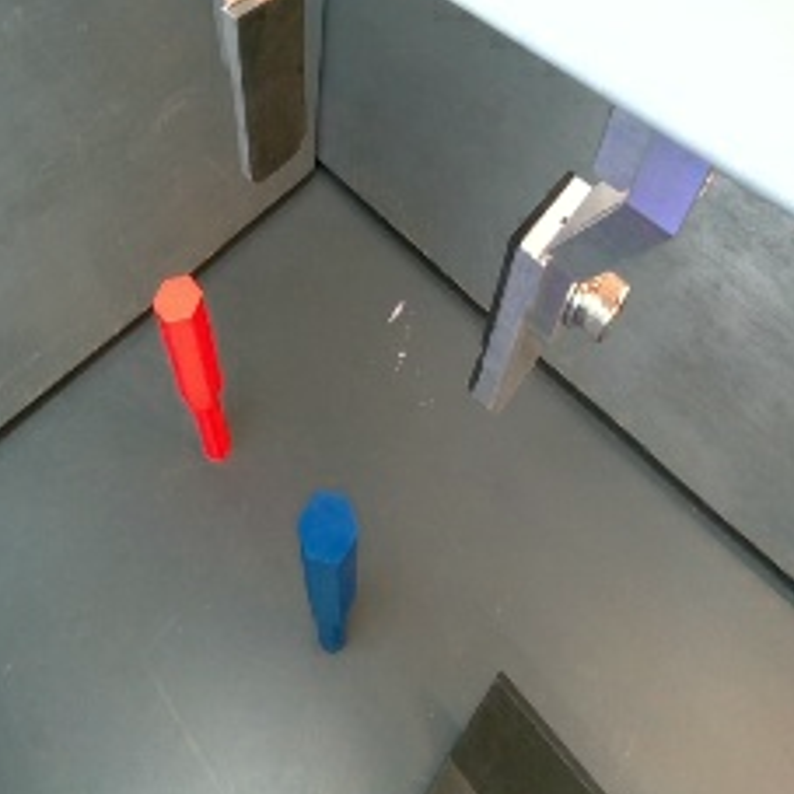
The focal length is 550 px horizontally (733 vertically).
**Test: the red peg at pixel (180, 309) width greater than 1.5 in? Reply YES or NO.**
NO

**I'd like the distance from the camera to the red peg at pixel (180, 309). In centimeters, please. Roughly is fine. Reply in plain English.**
From the lens, the red peg at pixel (180, 309) is about 25 cm away.

